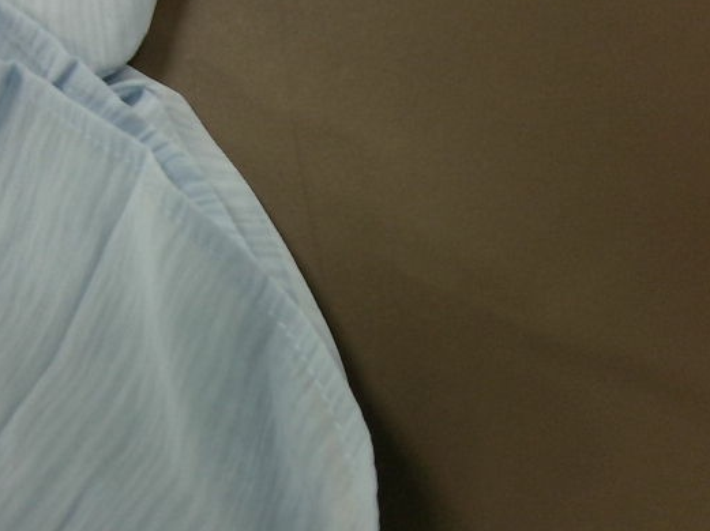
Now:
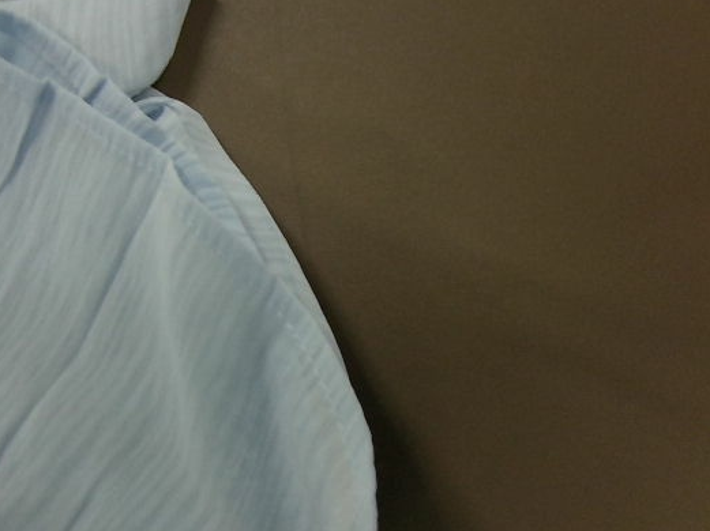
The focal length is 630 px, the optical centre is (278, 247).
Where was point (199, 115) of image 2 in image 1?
[182, 98]
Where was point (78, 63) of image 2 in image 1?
[46, 43]
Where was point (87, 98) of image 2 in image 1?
[57, 83]
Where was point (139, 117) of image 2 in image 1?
[115, 104]
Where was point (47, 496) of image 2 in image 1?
[26, 506]
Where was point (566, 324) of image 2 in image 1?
[572, 316]
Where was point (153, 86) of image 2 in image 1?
[129, 64]
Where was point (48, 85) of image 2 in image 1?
[14, 68]
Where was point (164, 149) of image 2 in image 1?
[142, 139]
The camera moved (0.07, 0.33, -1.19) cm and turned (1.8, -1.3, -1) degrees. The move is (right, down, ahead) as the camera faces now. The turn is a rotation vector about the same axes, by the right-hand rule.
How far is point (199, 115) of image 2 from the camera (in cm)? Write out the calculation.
Same point in image 1: (182, 98)
Lens distortion: small
With the camera's turn undone = (182, 98) rotated by (-1.8, 1.3, 1) degrees = (200, 118)
Shift in y = 118 − 115 = 3 px, too small to triangulate
Depth by eye ≈ 20.0 cm
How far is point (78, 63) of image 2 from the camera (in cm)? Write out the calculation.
Same point in image 1: (46, 43)
Lens distortion: small
With the camera's turn undone = (46, 43) rotated by (-1.8, 1.3, 1) degrees = (68, 62)
Shift in x = 68 − 78 = -10 px
Pixels from centre = 68 − 278 = -210 px
Depth = (focal length × move right − pixels from centre × move ahead) / shift = (630 × 0.07 − (-210) × (-1.19)) / (-10) = (44.1 − 249.9) / (-10) = -205.8 / (-10) = 20.6 cm
